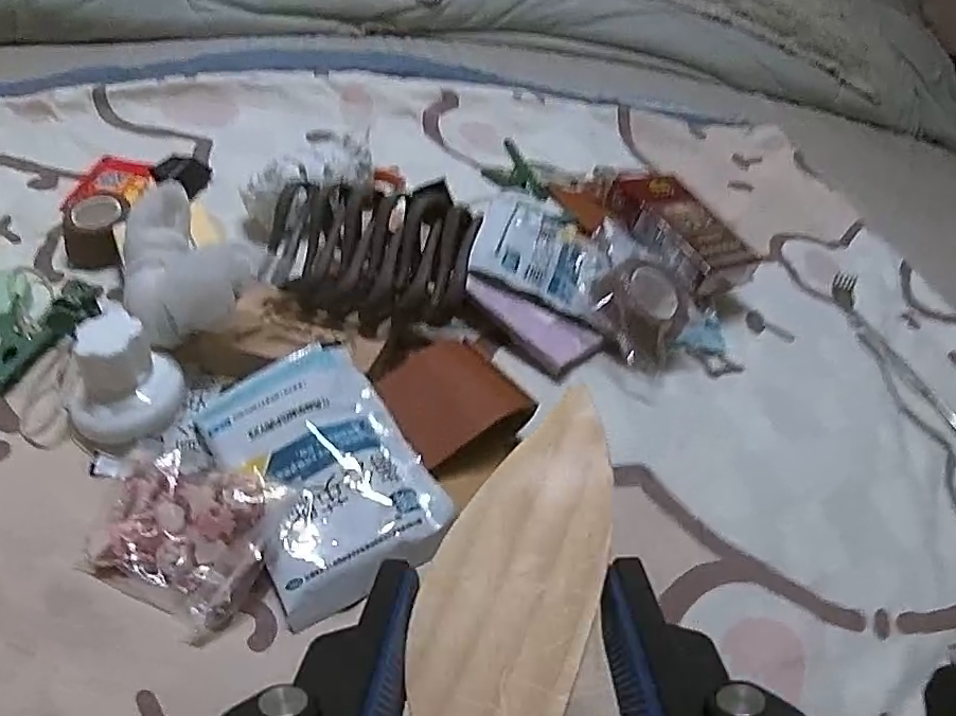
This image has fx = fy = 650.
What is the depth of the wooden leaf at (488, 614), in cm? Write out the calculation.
True size ≈ 3.0 cm
Endpoints: (420, 592), (585, 645)
Size in pixels = √((585 − 420)² + (645 − 592)²) = 173 px
Depth = focal length × true size ÷ size in pixels = 650 × 3.0 ÷ 173 = 11.3 cm
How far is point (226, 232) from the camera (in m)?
0.328
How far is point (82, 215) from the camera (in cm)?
28.2
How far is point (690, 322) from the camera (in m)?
0.346
